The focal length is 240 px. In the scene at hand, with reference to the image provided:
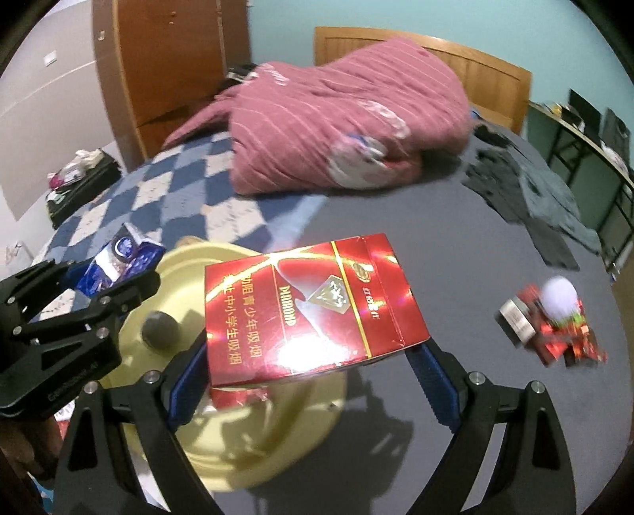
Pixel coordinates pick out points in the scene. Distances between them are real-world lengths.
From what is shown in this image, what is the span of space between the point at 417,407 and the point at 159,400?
22.3cm

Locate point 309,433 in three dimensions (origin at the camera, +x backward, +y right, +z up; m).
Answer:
(-0.158, -0.003, -0.134)

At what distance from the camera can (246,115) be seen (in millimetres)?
379

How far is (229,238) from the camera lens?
0.36 meters

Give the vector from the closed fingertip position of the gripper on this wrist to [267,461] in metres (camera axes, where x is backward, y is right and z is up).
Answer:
(-0.011, -0.037, -0.118)

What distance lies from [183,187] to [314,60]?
4.954 feet

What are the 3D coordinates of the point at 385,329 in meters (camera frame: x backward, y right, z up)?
(-0.087, 0.027, -0.025)

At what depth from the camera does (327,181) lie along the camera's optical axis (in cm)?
39.4

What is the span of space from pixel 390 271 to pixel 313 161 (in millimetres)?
308

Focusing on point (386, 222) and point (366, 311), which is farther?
point (386, 222)

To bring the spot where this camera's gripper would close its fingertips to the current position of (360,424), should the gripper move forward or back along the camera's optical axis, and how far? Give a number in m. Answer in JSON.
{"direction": "forward", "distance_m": 0.057}

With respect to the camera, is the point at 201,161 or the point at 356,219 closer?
the point at 356,219

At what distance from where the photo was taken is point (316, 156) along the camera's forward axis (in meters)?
0.35

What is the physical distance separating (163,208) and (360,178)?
380mm

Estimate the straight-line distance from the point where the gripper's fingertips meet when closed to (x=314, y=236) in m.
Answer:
0.24

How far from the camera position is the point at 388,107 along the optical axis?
34.3 centimetres

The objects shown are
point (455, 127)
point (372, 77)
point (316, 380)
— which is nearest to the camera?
point (316, 380)

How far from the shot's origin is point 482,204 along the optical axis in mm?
416

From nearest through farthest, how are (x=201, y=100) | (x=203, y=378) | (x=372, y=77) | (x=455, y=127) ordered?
(x=203, y=378)
(x=455, y=127)
(x=372, y=77)
(x=201, y=100)

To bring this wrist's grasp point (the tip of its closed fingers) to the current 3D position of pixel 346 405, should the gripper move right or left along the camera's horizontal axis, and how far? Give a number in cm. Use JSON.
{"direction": "right", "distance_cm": 2.9}

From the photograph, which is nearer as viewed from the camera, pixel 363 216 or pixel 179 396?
pixel 179 396

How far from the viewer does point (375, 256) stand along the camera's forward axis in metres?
0.10

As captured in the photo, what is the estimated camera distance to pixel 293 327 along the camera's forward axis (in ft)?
0.28

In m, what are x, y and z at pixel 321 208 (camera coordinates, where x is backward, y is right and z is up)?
(-0.400, 0.013, 0.090)

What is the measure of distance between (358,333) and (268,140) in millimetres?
352

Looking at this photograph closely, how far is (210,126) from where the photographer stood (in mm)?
657

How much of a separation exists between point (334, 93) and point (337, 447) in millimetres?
606
